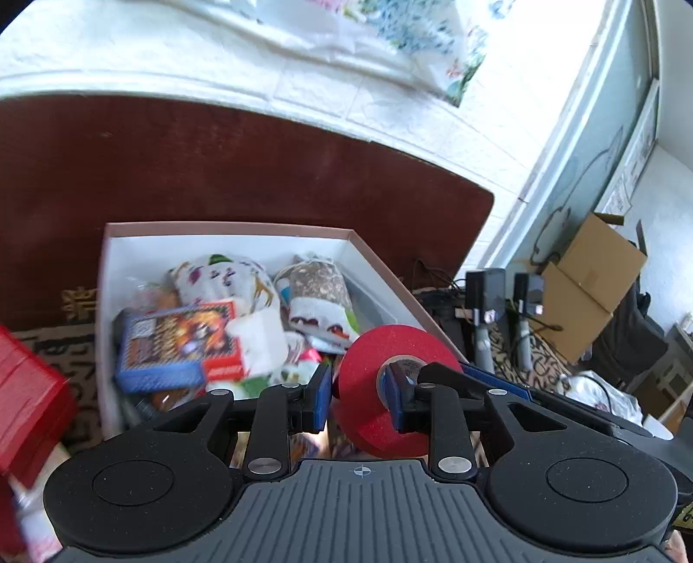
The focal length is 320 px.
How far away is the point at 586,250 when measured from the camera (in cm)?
105.5

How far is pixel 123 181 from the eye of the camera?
226 millimetres

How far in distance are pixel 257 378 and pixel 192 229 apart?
0.179 m

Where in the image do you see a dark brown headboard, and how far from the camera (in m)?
(217,160), 0.274 m

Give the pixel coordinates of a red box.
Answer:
(30, 399)

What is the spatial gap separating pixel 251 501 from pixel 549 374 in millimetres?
685

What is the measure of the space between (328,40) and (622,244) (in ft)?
4.159

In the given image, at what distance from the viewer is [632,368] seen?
1394 mm

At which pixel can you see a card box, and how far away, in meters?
[178,342], 0.191 meters

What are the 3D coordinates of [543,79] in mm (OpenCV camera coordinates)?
(401, -464, 502)

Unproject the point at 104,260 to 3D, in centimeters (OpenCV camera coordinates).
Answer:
(-20.6, -2.7, 20.1)

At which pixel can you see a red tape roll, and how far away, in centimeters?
[361, 380], 14.4 centimeters

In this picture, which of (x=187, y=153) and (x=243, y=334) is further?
(x=187, y=153)

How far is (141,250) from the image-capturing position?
26.5 cm

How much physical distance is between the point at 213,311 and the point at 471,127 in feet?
1.653

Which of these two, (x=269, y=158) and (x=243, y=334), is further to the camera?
(x=269, y=158)

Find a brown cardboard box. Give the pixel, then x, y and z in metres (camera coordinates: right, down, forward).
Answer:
(381,264), at (0.027, -0.034, 0.383)

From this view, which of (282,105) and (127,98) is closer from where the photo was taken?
(127,98)

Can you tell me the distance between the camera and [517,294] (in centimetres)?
53.9

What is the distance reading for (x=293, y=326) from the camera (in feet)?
0.965

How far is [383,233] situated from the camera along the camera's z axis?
479 mm

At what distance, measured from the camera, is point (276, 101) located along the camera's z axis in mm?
290
